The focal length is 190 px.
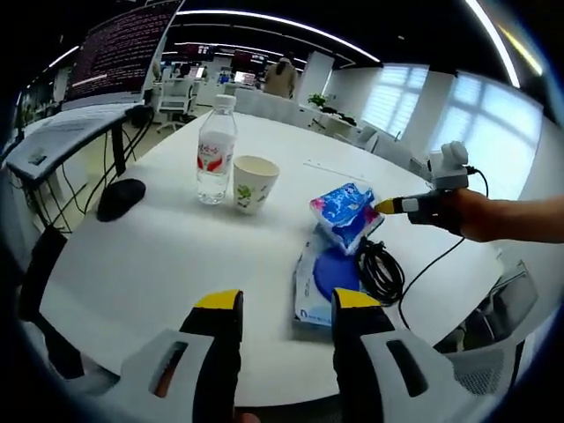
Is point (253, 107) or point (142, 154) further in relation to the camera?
point (142, 154)

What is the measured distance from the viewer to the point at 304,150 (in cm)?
69.7

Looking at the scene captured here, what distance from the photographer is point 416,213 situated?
242mm

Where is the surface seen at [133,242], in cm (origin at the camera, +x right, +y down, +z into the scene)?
(-20.6, 4.4, 18.3)

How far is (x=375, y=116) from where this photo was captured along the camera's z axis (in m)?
3.475

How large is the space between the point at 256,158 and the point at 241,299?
250 mm

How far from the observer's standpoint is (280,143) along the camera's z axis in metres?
0.673

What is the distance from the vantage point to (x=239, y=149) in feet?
1.699

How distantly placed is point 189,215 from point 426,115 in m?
3.517

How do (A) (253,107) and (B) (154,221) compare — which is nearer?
(B) (154,221)

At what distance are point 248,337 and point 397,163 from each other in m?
1.892

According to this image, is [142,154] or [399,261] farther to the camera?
[142,154]

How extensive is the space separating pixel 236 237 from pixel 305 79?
20.876 feet

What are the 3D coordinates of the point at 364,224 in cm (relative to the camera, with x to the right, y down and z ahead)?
(12.9, 2.4, 29.4)

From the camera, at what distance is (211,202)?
0.293 metres

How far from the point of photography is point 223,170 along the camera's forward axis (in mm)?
264

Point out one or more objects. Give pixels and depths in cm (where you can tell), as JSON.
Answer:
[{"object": "flat white-and-blue bag", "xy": [317, 284], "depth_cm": 22.5}, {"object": "round white table", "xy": [159, 256], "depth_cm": 18.7}, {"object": "coiled black cable", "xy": [381, 268]}, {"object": "black mouse", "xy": [116, 197]}, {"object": "water bottle", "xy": [214, 150]}, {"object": "paper cup", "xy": [253, 182], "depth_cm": 26.3}]

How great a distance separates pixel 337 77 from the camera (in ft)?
17.316
